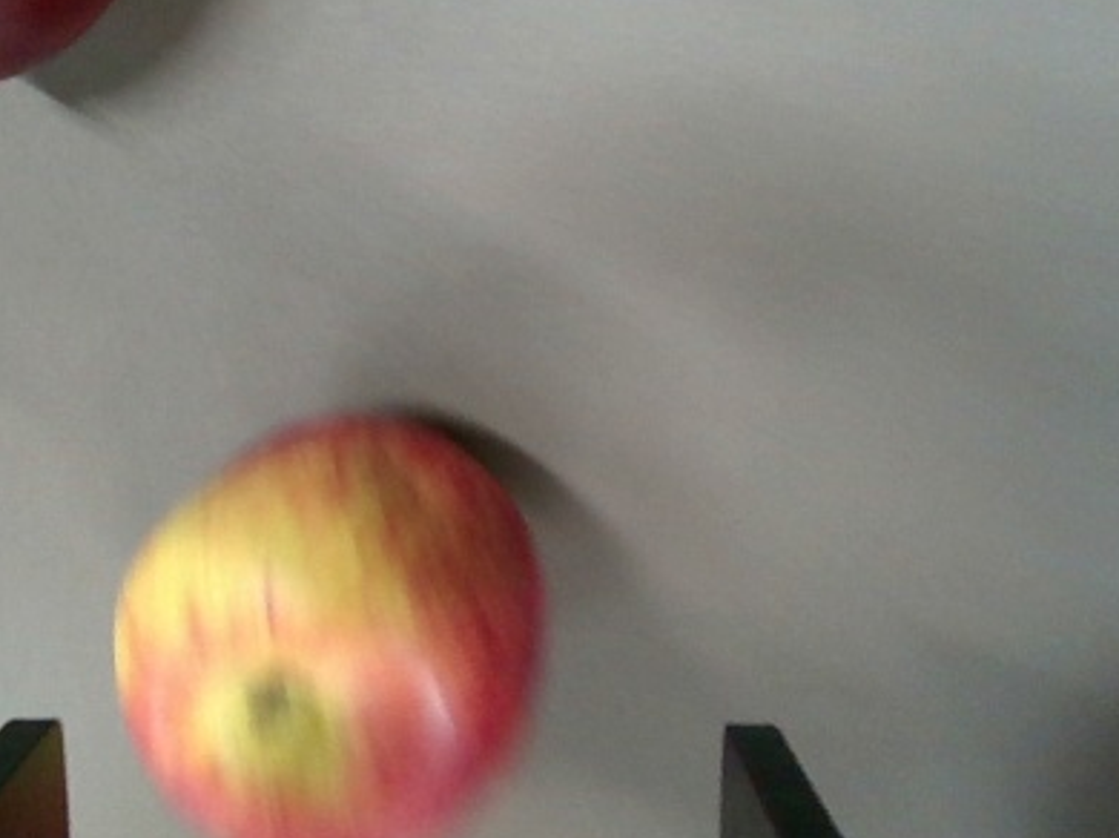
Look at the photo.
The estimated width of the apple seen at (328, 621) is 7 cm.
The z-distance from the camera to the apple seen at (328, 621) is 16 cm.
